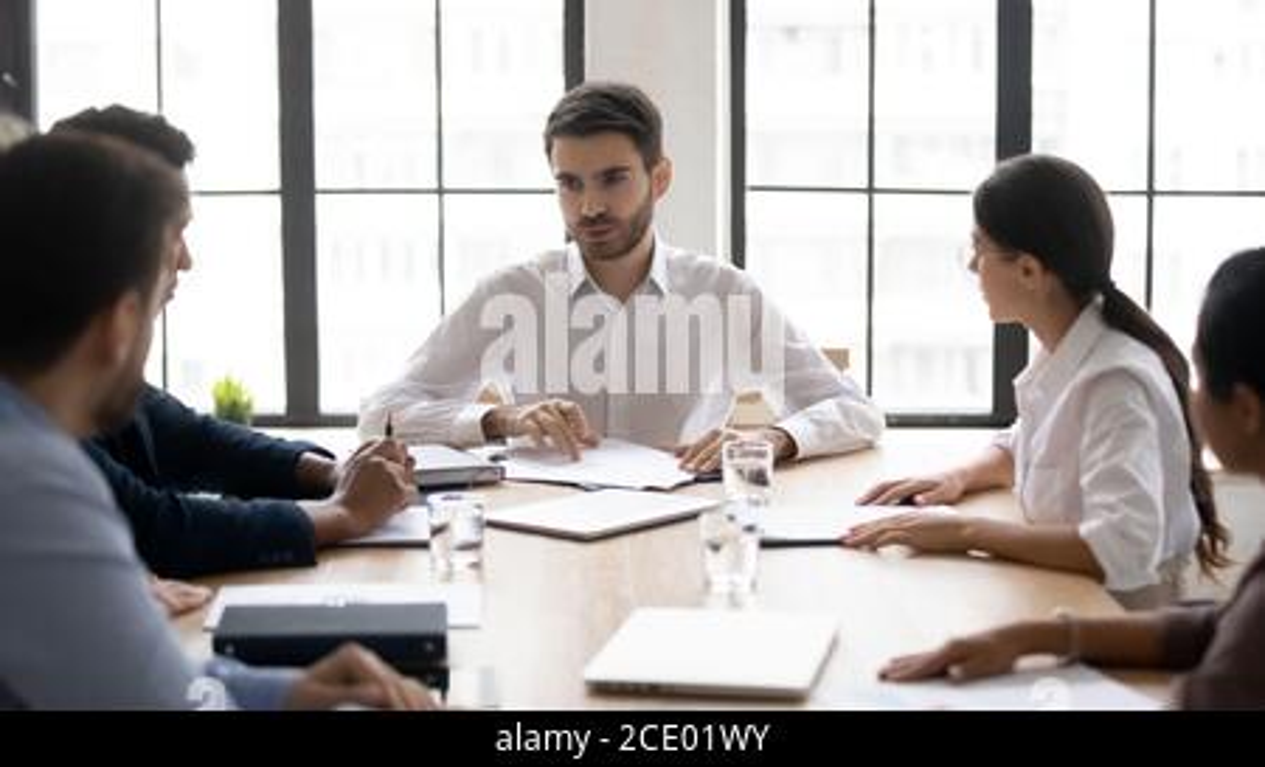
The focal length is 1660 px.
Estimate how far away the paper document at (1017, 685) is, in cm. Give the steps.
Edge pixels: (874, 694), (1146, 694)
Physical size ~ 25.0 cm
Size in pixels = 1146 - 874 = 272 px
Distance from the camera = focal length * physical size / size in pixels = 1660 * 25.0 / 272 = 152.6 cm
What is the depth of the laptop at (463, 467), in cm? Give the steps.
Edge pixels: (413, 471), (504, 466)
Physical size ~ 14.2 cm
Size in pixels = sqrt((504 - 413)**2 + (471 - 466)**2) = 91 px
Distance from the camera = focal length * physical size / size in pixels = 1660 * 14.2 / 91 = 259.0 cm
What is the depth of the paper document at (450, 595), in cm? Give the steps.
Edge pixels: (209, 607), (483, 606)
Physical size ~ 30.9 cm
Size in pixels = sqrt((483 - 209)**2 + (607 - 606)**2) = 274 px
Distance from the camera = focal length * physical size / size in pixels = 1660 * 30.9 / 274 = 187.2 cm
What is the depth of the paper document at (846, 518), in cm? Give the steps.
Edge pixels: (764, 510), (918, 510)
Physical size ~ 21.2 cm
Size in pixels = 918 - 764 = 154 px
Distance from the camera = focal length * physical size / size in pixels = 1660 * 21.2 / 154 = 228.5 cm
